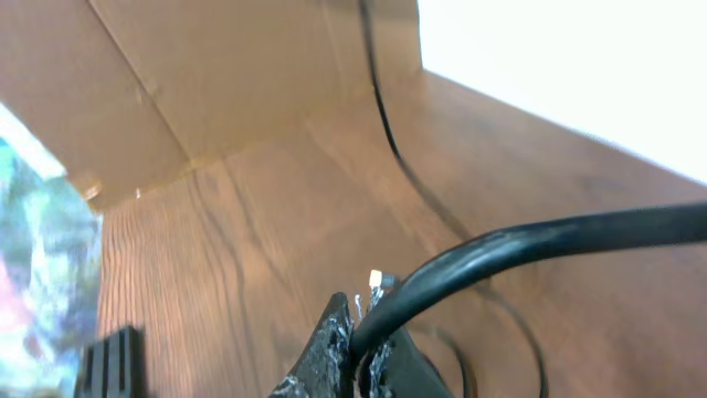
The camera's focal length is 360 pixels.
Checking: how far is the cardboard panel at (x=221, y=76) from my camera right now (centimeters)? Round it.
Its depth is about 72 cm.
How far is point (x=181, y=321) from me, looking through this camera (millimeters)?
Somewhere near 492 mm.
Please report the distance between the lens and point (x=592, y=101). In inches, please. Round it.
It's 22 in away.
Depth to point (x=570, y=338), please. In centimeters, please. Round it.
Depth: 36 cm.
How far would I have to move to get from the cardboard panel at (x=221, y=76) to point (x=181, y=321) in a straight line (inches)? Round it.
approx 19 in
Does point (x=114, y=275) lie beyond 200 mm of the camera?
yes
